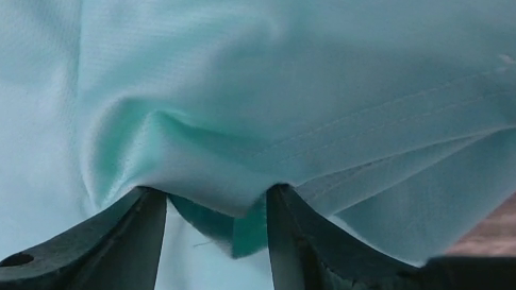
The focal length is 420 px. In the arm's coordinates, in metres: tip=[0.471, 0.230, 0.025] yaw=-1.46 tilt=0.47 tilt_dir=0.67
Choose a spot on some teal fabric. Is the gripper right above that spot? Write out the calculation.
Teal fabric: pixel (207, 40)
Spot straight below the gripper: (214, 183)
Offset right in the image ≈ -0.001 m
Offset up in the image ≈ 0.050 m
Image right, in the arm's axes = (cos(yaw), sin(yaw)) = (cos(-1.46), sin(-1.46)) = (0.111, -0.994)
Image up, in the arm's axes = (-sin(yaw), cos(yaw)) = (0.994, 0.111)
Move = offset right * image right + offset up * image up = -0.001 * (0.111, -0.994) + 0.050 * (0.994, 0.111) = (0.050, 0.007) m
New position = tip + move = (0.471, 0.230) + (0.050, 0.007) = (0.521, 0.237) m
Length of the move = sqrt(0.050^2 + 0.007^2) = 0.050 m
Lined up (within 0.02 m)? 0.050 >= 0.02, so no
